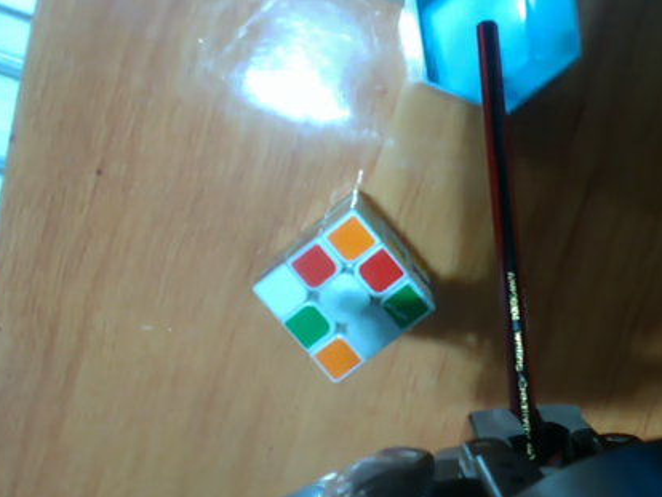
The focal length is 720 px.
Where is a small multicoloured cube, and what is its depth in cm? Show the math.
Pixel: (344, 291)
Edges: (302, 237), (392, 339)
Size in the image = sqrt((392 - 302)^2 + (339 - 237)^2) = 136 px
True size: about 5.7 cm
Distance = focal length * true size / size in the image = 720 * 5.7 / 136 = 30.2 cm
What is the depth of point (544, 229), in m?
0.350
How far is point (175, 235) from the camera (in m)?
0.347
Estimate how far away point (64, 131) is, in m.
0.334
